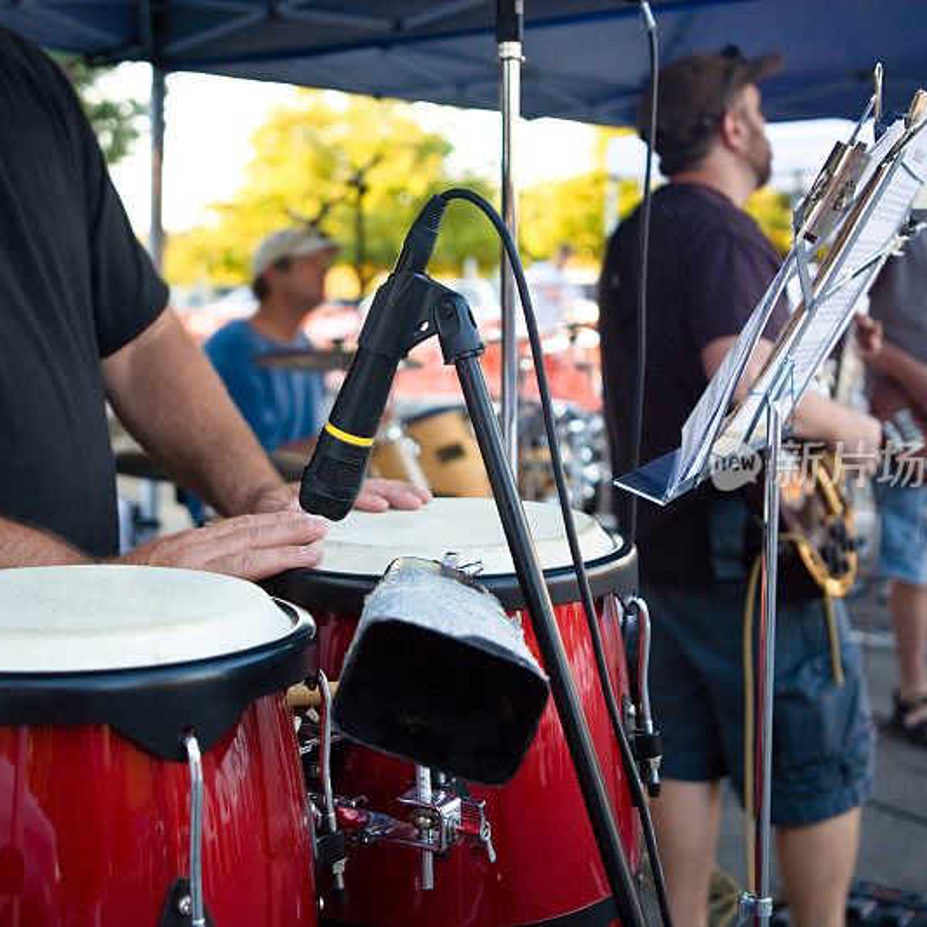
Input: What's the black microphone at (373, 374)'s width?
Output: 0.1 ft.
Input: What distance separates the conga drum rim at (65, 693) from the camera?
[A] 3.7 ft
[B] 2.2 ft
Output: [A] 3.7 ft
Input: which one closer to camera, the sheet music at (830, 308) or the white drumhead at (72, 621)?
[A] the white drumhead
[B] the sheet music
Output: [A] the white drumhead
